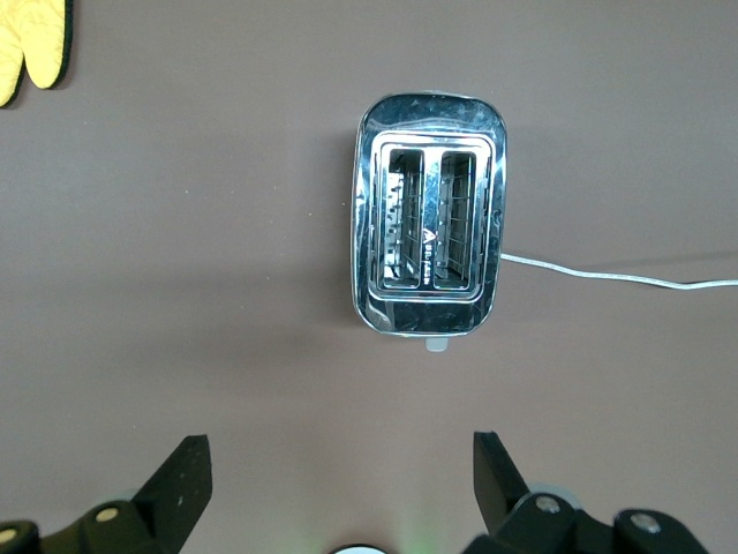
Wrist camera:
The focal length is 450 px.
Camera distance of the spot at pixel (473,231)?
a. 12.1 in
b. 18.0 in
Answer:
b
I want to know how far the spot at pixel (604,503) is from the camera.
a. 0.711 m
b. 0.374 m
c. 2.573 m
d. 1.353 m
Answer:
a
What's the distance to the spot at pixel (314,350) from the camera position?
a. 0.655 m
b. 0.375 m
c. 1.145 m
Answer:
a
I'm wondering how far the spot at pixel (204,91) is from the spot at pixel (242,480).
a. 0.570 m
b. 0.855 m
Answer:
a
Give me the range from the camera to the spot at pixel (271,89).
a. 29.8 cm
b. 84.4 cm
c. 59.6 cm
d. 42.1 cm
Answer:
c
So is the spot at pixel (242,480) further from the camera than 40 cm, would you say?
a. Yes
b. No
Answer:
a
